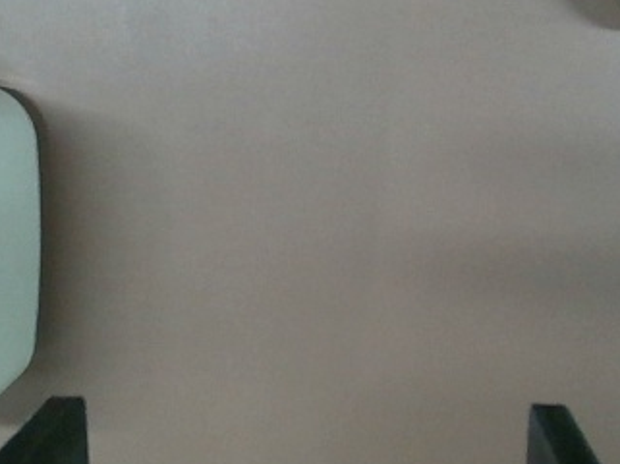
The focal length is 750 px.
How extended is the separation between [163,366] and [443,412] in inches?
9.46

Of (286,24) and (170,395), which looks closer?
(286,24)

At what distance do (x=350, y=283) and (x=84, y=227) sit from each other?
0.224 m

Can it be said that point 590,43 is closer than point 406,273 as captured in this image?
Yes

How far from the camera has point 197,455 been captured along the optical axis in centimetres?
67.1

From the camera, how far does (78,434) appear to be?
0.510ft

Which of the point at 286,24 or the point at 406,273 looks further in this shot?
the point at 406,273

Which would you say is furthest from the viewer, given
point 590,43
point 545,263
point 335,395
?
point 335,395

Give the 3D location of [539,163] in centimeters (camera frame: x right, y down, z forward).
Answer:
(18.5, -5.5, 59.0)

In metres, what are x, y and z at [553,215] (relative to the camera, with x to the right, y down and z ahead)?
(0.198, -0.014, 0.600)

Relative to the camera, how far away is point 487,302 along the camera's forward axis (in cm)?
62.1

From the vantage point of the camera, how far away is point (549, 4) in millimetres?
560

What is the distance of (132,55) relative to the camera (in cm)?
59.2

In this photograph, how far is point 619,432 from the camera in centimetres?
64.0

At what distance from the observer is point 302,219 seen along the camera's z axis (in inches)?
24.20

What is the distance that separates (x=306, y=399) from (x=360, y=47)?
0.978ft

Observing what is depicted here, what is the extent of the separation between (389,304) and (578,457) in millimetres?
500

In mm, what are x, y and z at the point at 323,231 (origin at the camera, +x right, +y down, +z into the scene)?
(12, -2, 616)

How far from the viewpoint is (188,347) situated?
25.51 inches

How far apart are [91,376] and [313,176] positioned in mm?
256

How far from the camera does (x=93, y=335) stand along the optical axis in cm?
65.1

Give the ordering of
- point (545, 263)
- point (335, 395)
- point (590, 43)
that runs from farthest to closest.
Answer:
1. point (335, 395)
2. point (545, 263)
3. point (590, 43)

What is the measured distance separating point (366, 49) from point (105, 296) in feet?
0.976
